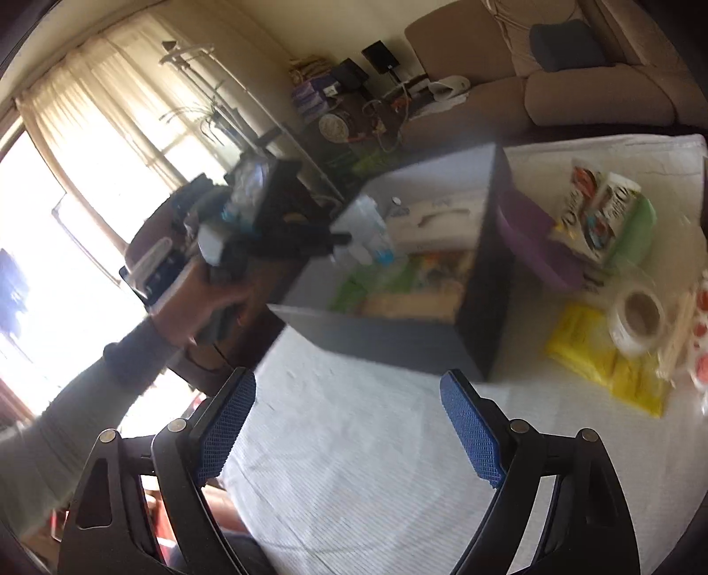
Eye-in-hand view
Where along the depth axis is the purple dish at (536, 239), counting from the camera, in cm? about 20 centimetres
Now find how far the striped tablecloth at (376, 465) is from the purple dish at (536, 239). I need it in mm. about 273 millimetres
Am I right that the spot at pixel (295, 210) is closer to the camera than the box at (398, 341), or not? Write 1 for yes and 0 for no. 0
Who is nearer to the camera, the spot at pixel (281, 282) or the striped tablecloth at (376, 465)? the striped tablecloth at (376, 465)
